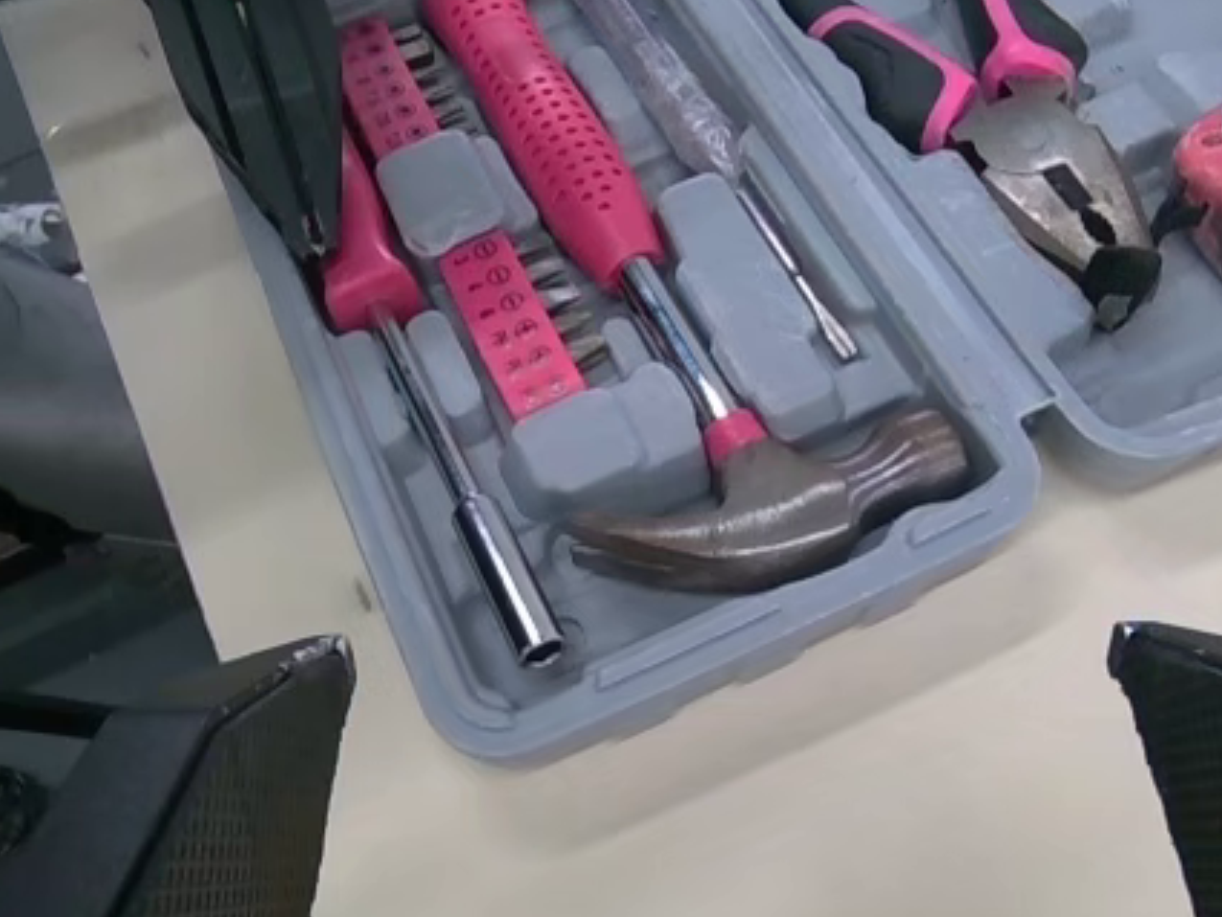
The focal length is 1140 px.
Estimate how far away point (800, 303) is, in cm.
22.9
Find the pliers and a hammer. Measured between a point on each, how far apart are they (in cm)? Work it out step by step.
Pliers: pixel (1050, 168), depth ≈ 23.4 cm
Hammer: pixel (795, 515), depth ≈ 20.6 cm
Difference across the image ≈ 9.3 cm
Depth difference = 23.4 − 20.6 = 2.8 cm
Distance = √(difference across the image² + depth difference²) = √(9.3² + 2.8²) = 9.7 cm
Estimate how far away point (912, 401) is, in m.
0.22
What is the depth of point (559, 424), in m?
0.22
